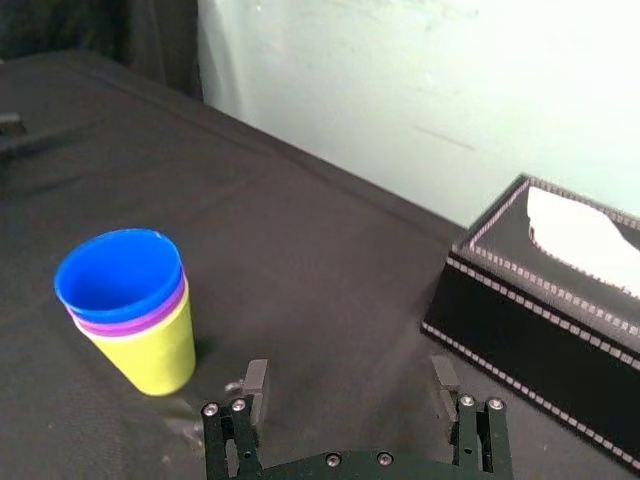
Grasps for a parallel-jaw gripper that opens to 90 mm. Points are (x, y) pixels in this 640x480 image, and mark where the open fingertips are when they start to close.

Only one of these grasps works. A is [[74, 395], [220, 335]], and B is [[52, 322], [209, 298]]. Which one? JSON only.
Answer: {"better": "B", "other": "slips"}

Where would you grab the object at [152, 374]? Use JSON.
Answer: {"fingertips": [[56, 335], [202, 274]]}

